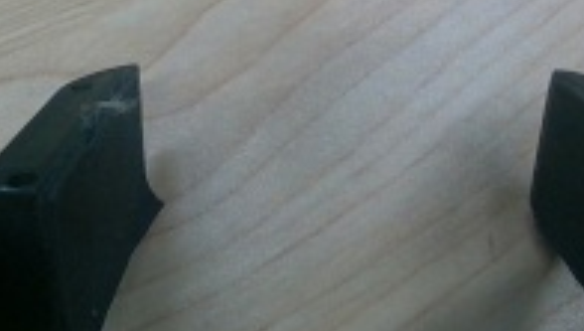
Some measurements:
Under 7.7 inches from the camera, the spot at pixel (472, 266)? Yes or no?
Yes.

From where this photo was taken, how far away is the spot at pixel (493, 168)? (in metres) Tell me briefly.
In camera coordinates, the spot at pixel (493, 168) has a depth of 0.111 metres.

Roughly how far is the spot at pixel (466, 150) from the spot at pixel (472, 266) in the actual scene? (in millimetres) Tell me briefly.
Between the spot at pixel (466, 150) and the spot at pixel (472, 266), the distance is 20 millimetres.

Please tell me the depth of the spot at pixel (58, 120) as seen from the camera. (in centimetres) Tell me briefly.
Relative to the camera, the spot at pixel (58, 120) sits at a depth of 7.7 centimetres.

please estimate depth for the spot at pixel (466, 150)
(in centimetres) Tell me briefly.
Looking through the camera, the spot at pixel (466, 150) is about 11.3 centimetres away.

